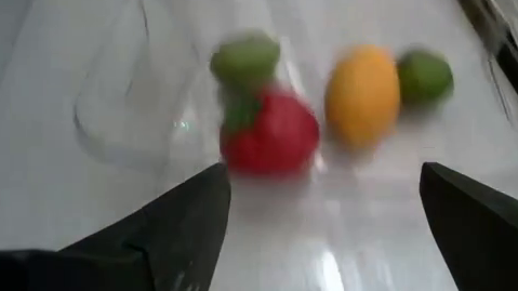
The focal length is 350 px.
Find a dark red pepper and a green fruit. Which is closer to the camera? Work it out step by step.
Dark red pepper: pixel (270, 130), depth: about 22.2 cm
Green fruit: pixel (247, 54), depth: about 27.6 cm
Compare the depths: 22.2 < 27.6
Answer: dark red pepper
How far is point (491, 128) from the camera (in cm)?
29.8
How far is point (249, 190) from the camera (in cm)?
25.9
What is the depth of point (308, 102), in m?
0.303
